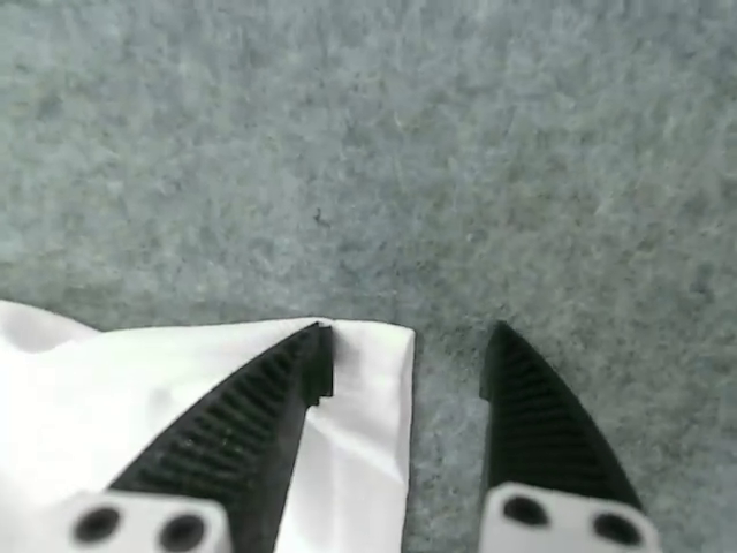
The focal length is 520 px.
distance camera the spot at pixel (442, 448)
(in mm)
131
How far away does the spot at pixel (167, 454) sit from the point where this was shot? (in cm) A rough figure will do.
9
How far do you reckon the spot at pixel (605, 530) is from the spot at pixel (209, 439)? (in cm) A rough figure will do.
6
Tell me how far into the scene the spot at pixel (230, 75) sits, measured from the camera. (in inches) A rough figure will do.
4
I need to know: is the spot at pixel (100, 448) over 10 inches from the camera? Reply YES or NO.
NO
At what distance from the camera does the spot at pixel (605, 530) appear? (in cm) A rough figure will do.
7
